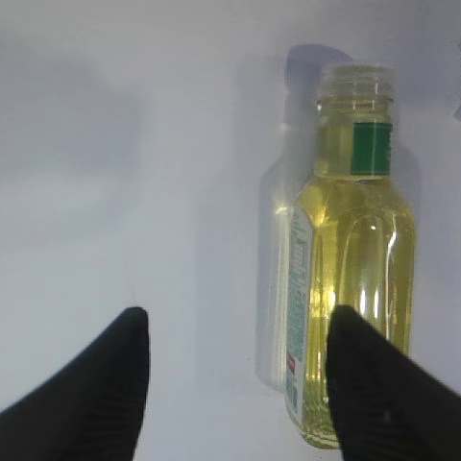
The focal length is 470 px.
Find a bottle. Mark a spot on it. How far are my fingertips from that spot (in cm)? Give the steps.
Where the fingertips would meet: pixel (238, 339), depth ≈ 12.0 cm
Bottle: pixel (351, 234), depth ≈ 24.6 cm
Ahead = object depth − fingertip depth = 24.6 − 12.0 = 12.6 cm
Right of the fingertips ≈ 6.2 cm
Down from the fingertips ≈ -2.1 cm
Total distance = √(ahead² + right² + down²) = √(12.6² + 6.2² + (-2.1)²) = 14.2 cm
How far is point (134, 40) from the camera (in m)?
0.276
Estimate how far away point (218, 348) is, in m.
0.304
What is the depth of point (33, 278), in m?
0.285
